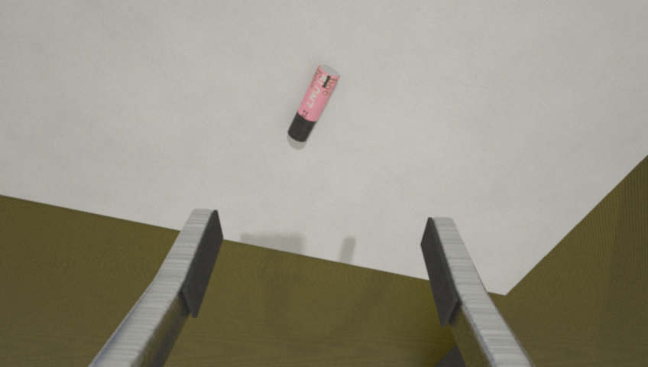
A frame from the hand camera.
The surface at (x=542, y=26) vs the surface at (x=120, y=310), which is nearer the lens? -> The surface at (x=542, y=26)
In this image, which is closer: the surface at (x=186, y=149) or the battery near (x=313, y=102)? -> The battery near (x=313, y=102)
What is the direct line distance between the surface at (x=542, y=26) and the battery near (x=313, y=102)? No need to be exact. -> About 14 centimetres
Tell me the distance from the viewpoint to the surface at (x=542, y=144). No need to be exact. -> About 25 centimetres
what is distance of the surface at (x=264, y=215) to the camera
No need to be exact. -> About 29 centimetres
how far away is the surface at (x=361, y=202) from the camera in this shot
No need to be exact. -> About 28 centimetres
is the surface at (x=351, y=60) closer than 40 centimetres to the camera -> Yep
